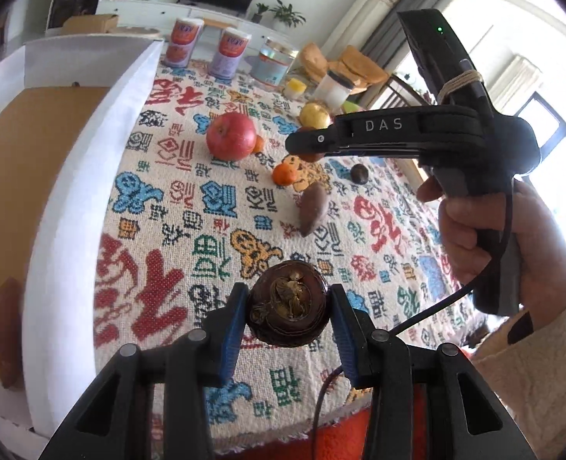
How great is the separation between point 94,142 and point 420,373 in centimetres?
22.0

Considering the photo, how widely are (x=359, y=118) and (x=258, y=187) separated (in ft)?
0.676

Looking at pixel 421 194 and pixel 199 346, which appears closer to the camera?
pixel 199 346

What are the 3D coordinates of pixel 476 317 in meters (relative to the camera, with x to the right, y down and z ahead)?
(0.479, 0.218, 0.419)

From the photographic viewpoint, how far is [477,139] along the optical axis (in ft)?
0.276

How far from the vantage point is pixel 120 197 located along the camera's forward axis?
8.16 inches

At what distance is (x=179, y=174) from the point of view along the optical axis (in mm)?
260

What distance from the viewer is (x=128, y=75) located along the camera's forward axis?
17.0 centimetres

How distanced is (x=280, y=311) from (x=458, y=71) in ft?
0.545

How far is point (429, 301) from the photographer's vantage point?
13.95 inches

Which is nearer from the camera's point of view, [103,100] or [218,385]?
[218,385]

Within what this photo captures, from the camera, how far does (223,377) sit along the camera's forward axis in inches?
2.50

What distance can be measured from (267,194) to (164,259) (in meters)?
0.158

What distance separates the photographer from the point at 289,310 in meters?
0.101

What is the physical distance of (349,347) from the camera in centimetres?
7.5

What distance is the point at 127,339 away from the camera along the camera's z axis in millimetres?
147

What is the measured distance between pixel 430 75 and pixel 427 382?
6.06 inches

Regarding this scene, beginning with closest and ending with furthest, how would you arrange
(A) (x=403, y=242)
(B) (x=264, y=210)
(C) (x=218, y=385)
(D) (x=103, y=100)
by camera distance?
1. (C) (x=218, y=385)
2. (D) (x=103, y=100)
3. (B) (x=264, y=210)
4. (A) (x=403, y=242)

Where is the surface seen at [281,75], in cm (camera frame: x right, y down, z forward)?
(-0.5, -36.6, 48.2)

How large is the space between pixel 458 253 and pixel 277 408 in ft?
0.632

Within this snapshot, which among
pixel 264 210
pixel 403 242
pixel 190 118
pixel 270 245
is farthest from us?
pixel 403 242

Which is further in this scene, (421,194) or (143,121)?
(143,121)

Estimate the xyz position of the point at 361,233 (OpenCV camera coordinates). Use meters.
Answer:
(0.124, 0.006, 0.361)
